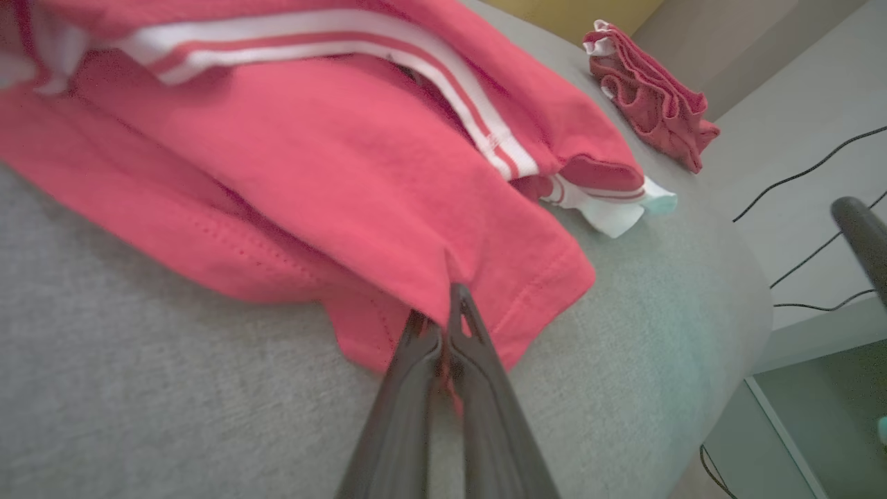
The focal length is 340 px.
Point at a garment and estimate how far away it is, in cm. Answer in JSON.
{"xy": [657, 102], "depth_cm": 32.9}
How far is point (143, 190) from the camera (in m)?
0.085
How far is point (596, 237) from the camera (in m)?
0.212
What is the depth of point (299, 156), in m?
0.091
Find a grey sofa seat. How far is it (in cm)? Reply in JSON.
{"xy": [186, 394], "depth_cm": 8.3}
